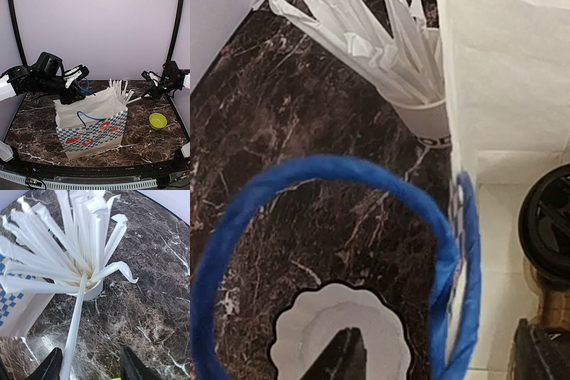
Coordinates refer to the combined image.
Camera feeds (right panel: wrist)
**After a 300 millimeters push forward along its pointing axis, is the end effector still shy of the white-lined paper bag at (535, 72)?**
nope

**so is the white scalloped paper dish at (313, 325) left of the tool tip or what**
yep

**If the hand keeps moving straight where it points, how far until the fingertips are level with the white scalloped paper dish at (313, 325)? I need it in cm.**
18

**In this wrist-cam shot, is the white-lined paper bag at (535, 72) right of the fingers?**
yep

